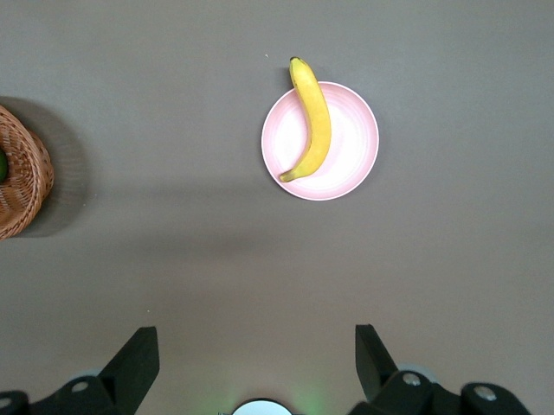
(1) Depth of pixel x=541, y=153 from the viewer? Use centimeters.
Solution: approx. 57.7 cm
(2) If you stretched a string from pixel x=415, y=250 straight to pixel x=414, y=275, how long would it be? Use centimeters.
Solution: approx. 5.0 cm
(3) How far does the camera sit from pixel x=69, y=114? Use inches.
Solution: approx. 22.8 in
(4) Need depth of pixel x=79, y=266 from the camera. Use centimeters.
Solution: approx. 63.8 cm
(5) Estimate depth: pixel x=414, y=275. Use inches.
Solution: approx. 24.7 in
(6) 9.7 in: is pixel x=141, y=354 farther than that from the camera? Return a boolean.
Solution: false
